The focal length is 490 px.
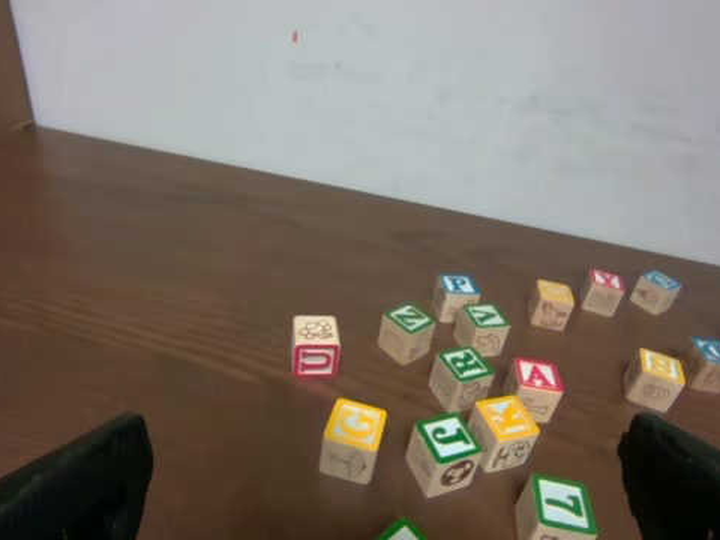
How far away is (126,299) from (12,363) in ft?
0.286

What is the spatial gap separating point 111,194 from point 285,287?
9.75 inches

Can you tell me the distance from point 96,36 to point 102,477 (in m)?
0.672

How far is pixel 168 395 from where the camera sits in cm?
30.9

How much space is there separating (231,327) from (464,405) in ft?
0.588

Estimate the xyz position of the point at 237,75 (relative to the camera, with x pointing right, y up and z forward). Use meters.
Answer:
(-0.147, 0.234, 0.593)

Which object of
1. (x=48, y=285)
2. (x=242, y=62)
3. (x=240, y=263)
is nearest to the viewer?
(x=48, y=285)

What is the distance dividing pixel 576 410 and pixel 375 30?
1.432 feet

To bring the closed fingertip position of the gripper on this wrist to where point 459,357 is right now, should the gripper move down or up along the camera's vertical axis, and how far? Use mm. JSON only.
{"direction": "down", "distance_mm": 26}

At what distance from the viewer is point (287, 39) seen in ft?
1.841

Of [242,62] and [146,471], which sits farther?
[242,62]

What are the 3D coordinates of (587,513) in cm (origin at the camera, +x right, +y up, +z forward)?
(11.5, -12.3, 23.9)

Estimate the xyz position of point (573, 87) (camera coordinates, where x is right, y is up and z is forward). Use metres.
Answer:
(0.235, 0.200, 0.522)

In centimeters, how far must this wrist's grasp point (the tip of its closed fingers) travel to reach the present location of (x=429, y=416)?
23.8

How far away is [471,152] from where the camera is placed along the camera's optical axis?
1.900 ft

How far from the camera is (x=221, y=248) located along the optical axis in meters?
0.465

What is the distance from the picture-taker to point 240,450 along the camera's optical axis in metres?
0.282

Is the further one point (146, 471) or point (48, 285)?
point (48, 285)

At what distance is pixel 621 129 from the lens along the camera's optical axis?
0.532 metres

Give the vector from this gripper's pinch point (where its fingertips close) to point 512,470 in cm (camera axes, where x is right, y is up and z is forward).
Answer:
(8.9, -8.8, 19.6)

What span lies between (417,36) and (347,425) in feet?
1.431

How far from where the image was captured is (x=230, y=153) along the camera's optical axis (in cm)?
64.5

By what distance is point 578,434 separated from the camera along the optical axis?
12.67 inches

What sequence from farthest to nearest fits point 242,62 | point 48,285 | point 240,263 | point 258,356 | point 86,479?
point 242,62 > point 240,263 > point 48,285 > point 258,356 > point 86,479

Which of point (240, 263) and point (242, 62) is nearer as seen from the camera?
point (240, 263)

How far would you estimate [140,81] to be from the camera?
2.040 ft

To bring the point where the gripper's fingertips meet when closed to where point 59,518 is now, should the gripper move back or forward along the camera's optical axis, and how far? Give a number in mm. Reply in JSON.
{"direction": "back", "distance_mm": 20}
